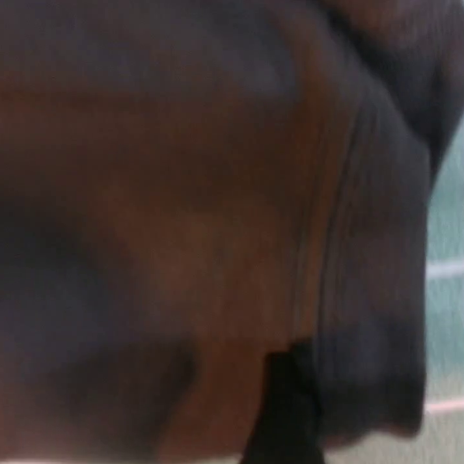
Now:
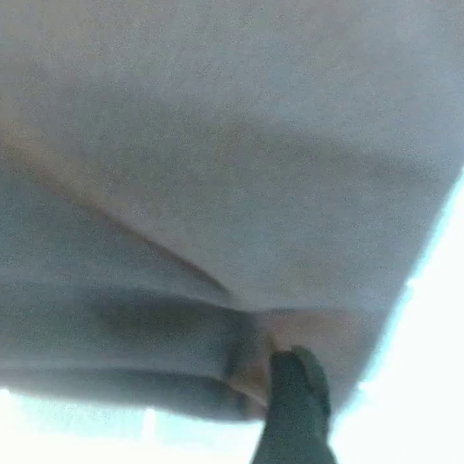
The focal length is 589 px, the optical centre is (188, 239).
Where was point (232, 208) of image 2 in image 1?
out of view
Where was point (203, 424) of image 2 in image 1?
out of view
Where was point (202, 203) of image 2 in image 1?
out of view
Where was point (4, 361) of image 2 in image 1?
out of view
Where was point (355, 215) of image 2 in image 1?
out of view
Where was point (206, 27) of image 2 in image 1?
out of view
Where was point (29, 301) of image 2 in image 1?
out of view
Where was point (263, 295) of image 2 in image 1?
out of view
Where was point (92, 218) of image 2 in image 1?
out of view
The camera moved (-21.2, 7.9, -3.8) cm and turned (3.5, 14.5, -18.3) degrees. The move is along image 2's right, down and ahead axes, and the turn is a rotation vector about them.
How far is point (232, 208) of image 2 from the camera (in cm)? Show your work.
In image 1: out of view, so can't triangulate
Estimated depth ~ 16.2 cm
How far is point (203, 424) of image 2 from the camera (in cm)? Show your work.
In image 1: out of view, so can't triangulate
Estimated depth ~ 18.8 cm
